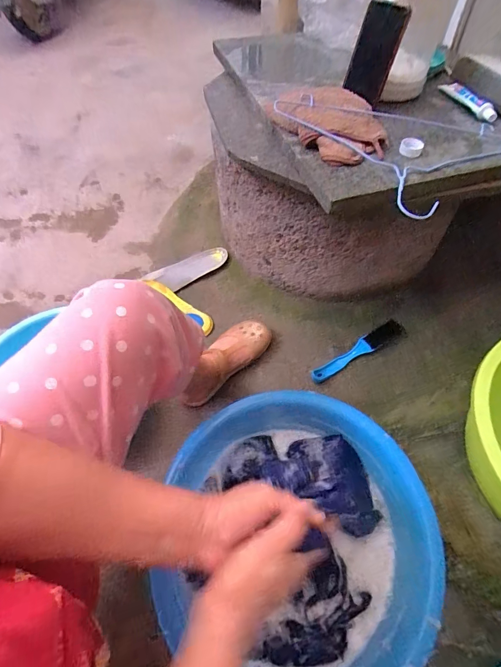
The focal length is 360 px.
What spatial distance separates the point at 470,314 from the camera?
756 mm

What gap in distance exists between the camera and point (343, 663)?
1.618 ft

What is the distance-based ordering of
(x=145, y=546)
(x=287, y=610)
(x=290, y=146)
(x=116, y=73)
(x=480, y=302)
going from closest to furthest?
(x=145, y=546) < (x=287, y=610) < (x=290, y=146) < (x=480, y=302) < (x=116, y=73)

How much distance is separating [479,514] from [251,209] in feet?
2.341

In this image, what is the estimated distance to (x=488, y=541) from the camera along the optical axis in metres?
0.622

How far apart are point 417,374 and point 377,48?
62.1cm

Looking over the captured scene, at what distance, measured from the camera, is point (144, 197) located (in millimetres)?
1258

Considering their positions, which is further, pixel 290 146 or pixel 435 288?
pixel 435 288

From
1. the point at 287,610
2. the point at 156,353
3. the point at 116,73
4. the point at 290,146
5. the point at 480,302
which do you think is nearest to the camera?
the point at 156,353

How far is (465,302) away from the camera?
0.757 m

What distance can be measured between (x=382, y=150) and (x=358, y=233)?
0.162 metres

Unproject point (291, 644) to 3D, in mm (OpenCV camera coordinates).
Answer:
(56, 411, 501)

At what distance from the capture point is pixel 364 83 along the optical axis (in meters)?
0.605

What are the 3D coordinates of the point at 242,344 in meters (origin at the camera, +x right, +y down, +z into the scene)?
(-0.016, 0.021, 0.765)

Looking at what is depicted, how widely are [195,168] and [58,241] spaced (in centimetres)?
53.6

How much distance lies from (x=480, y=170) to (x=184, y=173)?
1.022 metres

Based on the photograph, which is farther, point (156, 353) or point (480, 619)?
point (480, 619)

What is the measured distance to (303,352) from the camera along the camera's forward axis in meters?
0.808

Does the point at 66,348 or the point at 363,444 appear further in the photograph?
the point at 363,444

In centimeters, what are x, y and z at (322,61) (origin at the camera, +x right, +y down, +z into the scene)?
(17.1, -64.4, 79.7)

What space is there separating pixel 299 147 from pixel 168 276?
0.523 m

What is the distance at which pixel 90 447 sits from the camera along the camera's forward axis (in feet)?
1.137

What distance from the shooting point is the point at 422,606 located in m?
0.488
